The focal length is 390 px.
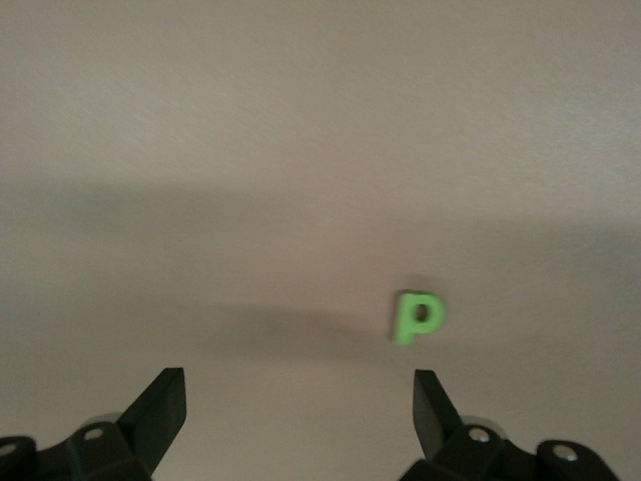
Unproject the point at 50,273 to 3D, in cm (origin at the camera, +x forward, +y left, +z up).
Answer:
(25.3, 18.0, -1.9)

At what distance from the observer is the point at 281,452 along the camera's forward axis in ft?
0.849

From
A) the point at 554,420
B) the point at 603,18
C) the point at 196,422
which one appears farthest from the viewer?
the point at 196,422

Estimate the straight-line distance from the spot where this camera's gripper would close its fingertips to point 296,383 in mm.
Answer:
89

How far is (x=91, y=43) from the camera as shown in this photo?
0.740 ft

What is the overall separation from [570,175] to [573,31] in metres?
0.074

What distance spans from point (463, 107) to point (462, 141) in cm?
1.8

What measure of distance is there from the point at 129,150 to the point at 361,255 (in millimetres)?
153

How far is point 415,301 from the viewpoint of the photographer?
0.736 ft

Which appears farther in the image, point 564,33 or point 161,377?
point 564,33

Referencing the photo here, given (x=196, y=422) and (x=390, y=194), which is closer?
(x=390, y=194)

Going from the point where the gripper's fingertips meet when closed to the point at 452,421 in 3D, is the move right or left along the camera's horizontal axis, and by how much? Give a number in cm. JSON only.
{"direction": "right", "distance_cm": 4.8}

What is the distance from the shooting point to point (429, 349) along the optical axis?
0.237 metres

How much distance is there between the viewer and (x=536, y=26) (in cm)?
20.1

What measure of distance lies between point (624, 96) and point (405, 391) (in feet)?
0.672

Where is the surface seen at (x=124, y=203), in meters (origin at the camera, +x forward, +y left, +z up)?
(0.240, 0.124, 0.025)

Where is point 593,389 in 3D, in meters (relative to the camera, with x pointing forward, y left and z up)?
(0.231, -0.162, -0.087)

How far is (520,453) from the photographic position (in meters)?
0.104

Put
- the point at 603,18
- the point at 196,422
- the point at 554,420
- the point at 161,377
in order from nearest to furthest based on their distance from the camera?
the point at 161,377, the point at 603,18, the point at 554,420, the point at 196,422

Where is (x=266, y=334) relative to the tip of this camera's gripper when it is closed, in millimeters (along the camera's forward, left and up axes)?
(81, 26, 6)

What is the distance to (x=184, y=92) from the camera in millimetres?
225

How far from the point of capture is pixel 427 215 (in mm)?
223

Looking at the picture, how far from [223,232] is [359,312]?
0.096 meters

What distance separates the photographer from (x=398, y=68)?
0.211m

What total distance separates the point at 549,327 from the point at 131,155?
270mm

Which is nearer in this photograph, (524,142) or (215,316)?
(524,142)

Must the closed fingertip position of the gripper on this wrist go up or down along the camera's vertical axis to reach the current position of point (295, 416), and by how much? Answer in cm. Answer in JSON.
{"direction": "down", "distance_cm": 5.0}
